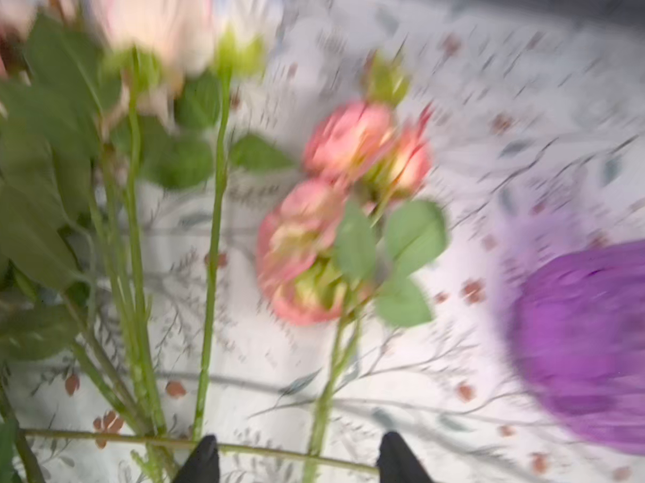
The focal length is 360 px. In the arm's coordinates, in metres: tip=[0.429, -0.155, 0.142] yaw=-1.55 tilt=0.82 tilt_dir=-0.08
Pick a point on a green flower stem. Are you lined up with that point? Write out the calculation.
Green flower stem: at (226, 77)
Spot straight below the gripper: (274, 420)
Error right in the picture ≈ -0.037 m
Error up in the picture ≈ 0.204 m
Picture right, in the arm's axes = (cos(yaw), sin(yaw)) = (cos(-1.55), sin(-1.55)) = (0.021, -1.000)
Picture up, in the arm's axes = (-sin(yaw), cos(yaw)) = (1.000, 0.021)
Move = error right × picture right + error up × picture up = -0.037 × (0.021, -1.000) + 0.204 × (1.000, 0.021) = (0.203, 0.041) m
Target = tip + move = (0.429, -0.155) + (0.203, 0.041) = (0.632, -0.114) m
Distance to move = √(0.203² + 0.041²) = 0.207 m
Lined up (within 0.02 m)? 0.207 ≥ 0.02, so no
